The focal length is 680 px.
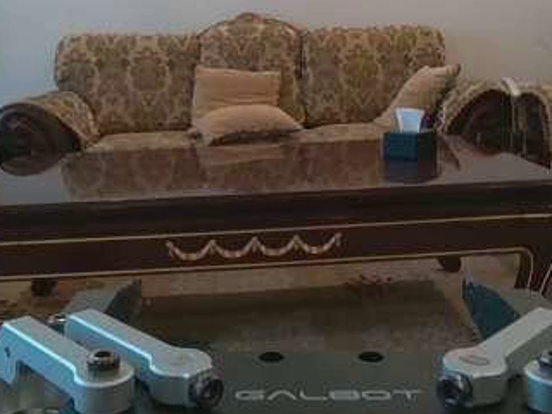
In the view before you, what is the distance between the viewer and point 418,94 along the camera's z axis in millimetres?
3164

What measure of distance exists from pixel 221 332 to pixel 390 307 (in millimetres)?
574

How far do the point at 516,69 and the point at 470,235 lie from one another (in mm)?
2397

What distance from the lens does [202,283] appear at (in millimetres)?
2589

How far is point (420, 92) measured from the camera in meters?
3.17

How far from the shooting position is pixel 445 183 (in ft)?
5.88

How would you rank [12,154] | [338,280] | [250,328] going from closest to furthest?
[250,328] → [338,280] → [12,154]

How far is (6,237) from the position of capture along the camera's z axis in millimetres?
1738

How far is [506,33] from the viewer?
3.84m

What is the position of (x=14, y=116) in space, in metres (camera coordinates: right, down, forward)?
(-1.116, -0.388, 2.847)

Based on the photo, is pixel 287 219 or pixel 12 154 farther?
pixel 12 154

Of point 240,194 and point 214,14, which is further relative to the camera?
point 214,14

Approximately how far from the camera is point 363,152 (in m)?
2.27

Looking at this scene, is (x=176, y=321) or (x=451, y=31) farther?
(x=451, y=31)

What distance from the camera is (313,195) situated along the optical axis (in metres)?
1.75

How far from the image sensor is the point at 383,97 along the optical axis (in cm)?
350.5

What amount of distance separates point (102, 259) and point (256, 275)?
3.132 feet

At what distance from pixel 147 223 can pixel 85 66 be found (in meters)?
1.96

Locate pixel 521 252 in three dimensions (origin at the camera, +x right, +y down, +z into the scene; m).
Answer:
(0.669, 0.122, 1.864)

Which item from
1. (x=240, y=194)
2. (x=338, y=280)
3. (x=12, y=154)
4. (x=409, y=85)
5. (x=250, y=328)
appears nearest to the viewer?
(x=240, y=194)

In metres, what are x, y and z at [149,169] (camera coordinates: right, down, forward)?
(-0.392, -0.117, 2.088)

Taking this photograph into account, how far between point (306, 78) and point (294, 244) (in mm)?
1890

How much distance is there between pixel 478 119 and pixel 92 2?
7.096 feet
